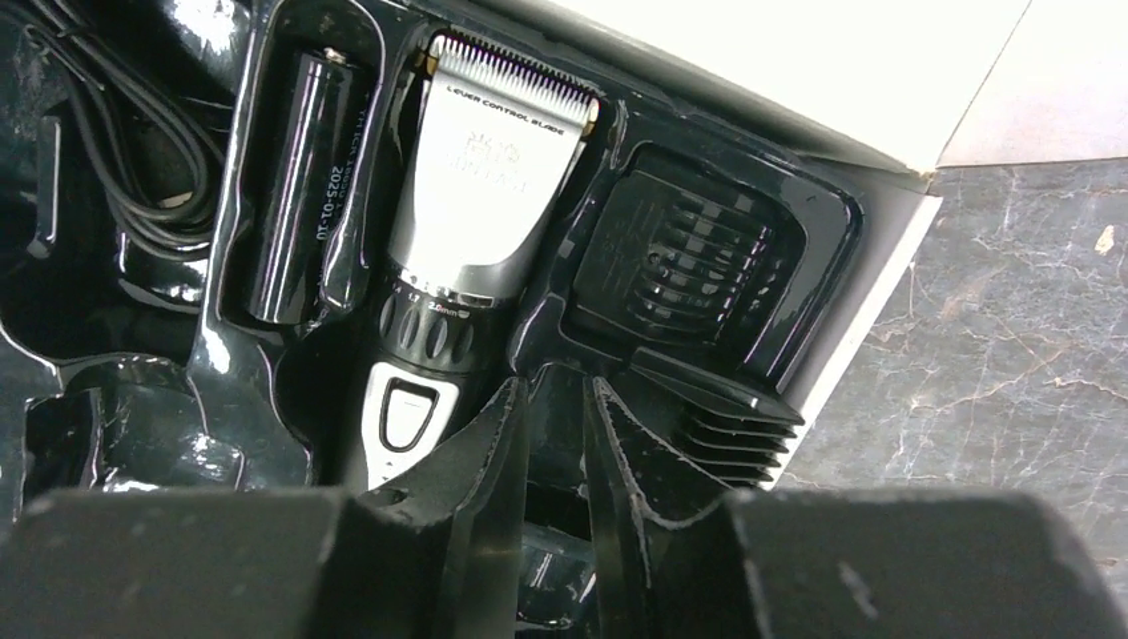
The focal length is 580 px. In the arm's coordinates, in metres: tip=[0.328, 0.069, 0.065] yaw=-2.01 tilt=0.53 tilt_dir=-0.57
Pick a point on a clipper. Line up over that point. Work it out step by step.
Clipper: pixel (507, 120)
Where the gripper would land: (555, 377)
Offset right in the picture ≈ -0.011 m
Offset up in the picture ≈ 0.066 m
Picture right, in the arm's axes = (cos(yaw), sin(yaw)) = (cos(-2.01), sin(-2.01)) = (-0.425, -0.905)
Picture up, in the arm's axes = (-sin(yaw), cos(yaw)) = (0.905, -0.425)
Move = offset right × picture right + offset up × picture up = -0.011 × (-0.425, -0.905) + 0.066 × (0.905, -0.425) = (0.064, -0.018) m
Target = tip + move = (0.328, 0.069) + (0.064, -0.018) = (0.392, 0.051) m
Length of the move = √(0.064² + (-0.018)²) = 0.066 m
Already lined up (within 0.02 m)? 0.066 ≥ 0.02, so no
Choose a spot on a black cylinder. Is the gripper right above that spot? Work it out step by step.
Black cylinder: pixel (307, 192)
Where the gripper would land: (555, 377)
Offset right in the picture ≈ -0.058 m
Offset up in the picture ≈ 0.050 m
Picture right, in the arm's axes = (cos(yaw), sin(yaw)) = (cos(-2.01), sin(-2.01)) = (-0.425, -0.905)
Picture up, in the arm's axes = (-sin(yaw), cos(yaw)) = (0.905, -0.425)
Move = offset right × picture right + offset up × picture up = -0.058 × (-0.425, -0.905) + 0.050 × (0.905, -0.425) = (0.070, 0.031) m
Target = tip + move = (0.328, 0.069) + (0.070, 0.031) = (0.398, 0.100) m
Length of the move = √(0.070² + 0.031²) = 0.077 m
Lined up (within 0.02 m)? 0.077 ≥ 0.02, so no
